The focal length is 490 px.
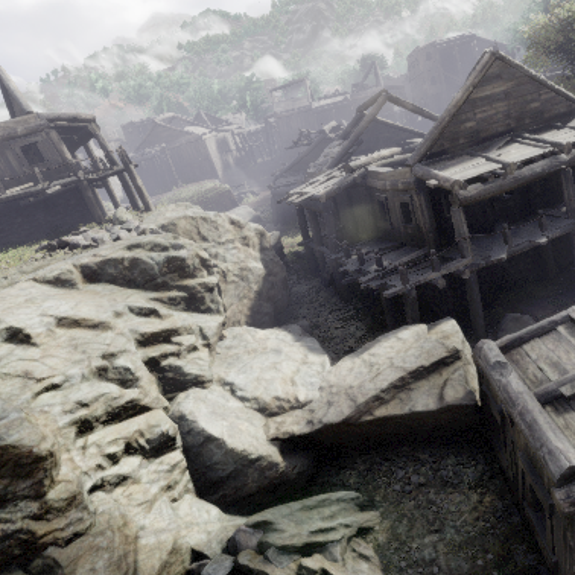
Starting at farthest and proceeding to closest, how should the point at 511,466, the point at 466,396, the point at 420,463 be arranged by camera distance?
1. the point at 420,463
2. the point at 466,396
3. the point at 511,466

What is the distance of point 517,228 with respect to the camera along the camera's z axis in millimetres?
17037

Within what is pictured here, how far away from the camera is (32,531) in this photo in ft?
27.8

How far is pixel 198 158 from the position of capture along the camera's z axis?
60711 mm

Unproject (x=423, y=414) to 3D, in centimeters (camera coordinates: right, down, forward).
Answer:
(326, 302, 1116)

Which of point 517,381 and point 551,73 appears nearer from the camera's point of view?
point 517,381

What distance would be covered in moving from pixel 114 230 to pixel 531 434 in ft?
52.8

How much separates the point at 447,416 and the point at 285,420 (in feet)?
13.2

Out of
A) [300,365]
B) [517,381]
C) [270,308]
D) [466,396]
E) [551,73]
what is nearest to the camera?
[517,381]

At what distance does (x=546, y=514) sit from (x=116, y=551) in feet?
23.9

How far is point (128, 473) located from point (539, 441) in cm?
793

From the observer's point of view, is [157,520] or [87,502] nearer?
[87,502]

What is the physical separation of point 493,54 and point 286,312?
13.3 m

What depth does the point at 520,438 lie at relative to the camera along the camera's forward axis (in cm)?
819

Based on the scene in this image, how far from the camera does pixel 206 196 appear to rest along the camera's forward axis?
45.7 metres

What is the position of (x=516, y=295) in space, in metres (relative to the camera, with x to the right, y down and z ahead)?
(8.72, 0.33, 17.48)

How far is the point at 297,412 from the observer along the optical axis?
1238 centimetres

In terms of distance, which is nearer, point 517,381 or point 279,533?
point 517,381

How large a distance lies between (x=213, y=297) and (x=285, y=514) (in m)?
8.10

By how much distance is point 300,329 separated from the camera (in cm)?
1927

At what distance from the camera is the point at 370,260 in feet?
61.9

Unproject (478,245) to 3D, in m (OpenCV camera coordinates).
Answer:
(6.86, -1.49, 16.64)

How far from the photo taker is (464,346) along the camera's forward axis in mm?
13358
